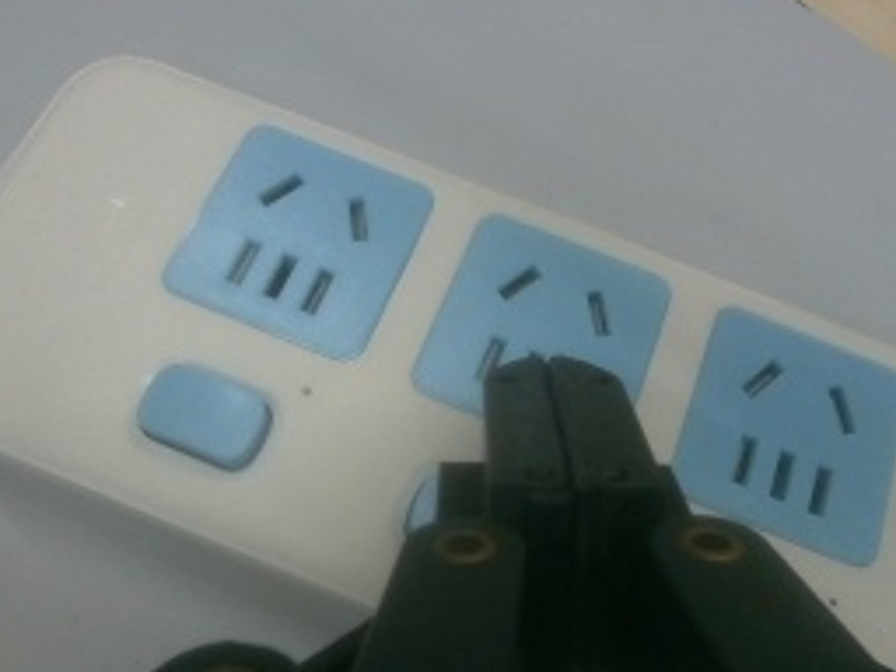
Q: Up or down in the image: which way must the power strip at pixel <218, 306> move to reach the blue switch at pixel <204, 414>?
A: down
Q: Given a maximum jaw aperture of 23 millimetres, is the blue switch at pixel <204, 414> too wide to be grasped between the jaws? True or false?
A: false
